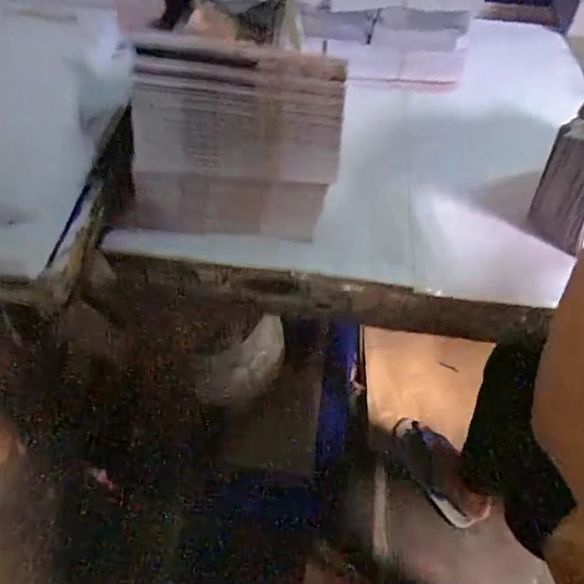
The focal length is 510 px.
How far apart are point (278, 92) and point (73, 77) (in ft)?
0.776

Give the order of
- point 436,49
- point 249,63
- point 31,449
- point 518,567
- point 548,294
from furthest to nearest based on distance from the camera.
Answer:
point 31,449 > point 518,567 > point 436,49 > point 548,294 > point 249,63

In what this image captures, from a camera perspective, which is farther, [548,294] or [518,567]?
[518,567]

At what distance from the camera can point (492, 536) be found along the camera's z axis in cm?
105.8

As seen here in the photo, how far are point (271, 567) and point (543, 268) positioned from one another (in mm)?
860

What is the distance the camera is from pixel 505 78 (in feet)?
2.444

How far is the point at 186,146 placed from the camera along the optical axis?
429 mm

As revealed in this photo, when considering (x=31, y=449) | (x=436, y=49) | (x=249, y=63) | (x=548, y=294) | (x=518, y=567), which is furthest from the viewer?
(x=31, y=449)

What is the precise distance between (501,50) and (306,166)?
49.0cm

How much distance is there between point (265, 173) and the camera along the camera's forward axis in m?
0.444

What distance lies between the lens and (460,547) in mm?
1062

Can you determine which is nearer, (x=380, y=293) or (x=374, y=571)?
(x=380, y=293)

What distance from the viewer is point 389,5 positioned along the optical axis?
59.7cm

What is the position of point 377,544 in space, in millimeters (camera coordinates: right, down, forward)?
(181, 536, 1082)

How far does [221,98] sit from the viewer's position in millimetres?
416

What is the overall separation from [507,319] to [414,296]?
0.308 feet

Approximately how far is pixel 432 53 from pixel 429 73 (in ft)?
0.086

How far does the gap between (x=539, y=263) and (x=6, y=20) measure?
57.1 centimetres

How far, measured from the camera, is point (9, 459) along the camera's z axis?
1129 mm

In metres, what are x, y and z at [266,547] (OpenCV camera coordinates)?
(-0.053, 0.536, 1.068)

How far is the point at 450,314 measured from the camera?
0.489m

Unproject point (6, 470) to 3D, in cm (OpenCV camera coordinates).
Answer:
(-63.9, 39.9, 113.8)

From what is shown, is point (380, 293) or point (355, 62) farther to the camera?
point (355, 62)
